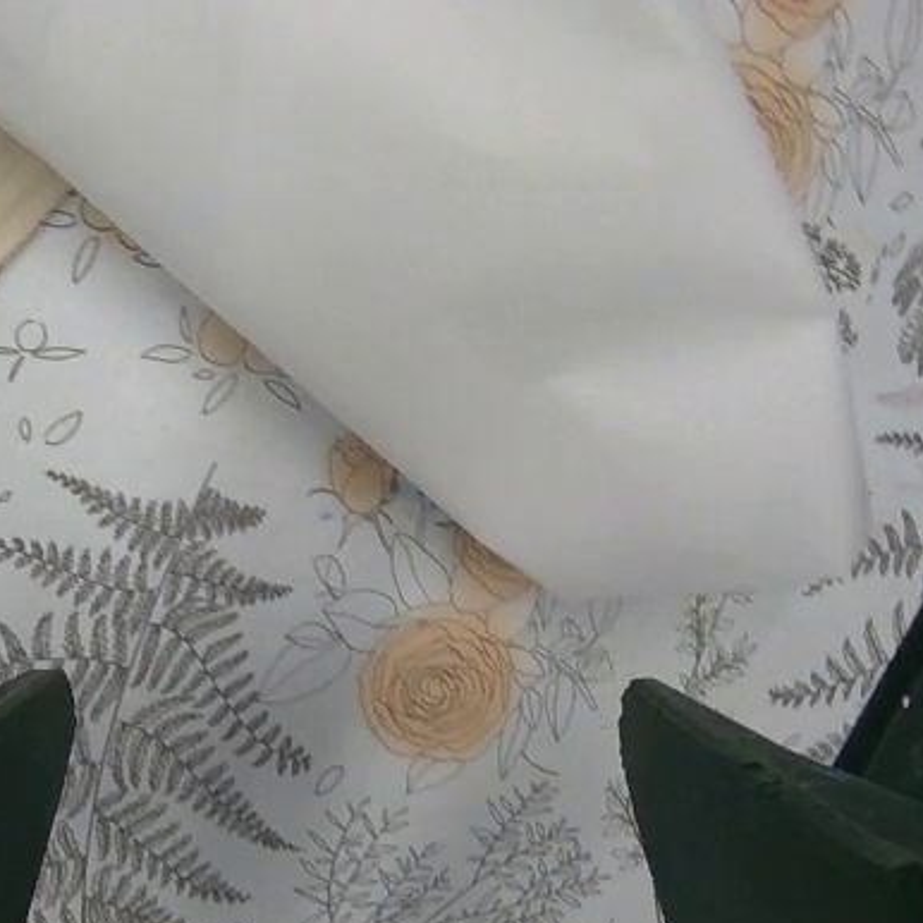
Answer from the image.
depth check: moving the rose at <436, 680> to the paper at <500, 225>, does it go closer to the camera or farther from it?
closer
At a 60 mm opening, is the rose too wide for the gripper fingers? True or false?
false
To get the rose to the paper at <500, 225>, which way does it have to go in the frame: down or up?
up
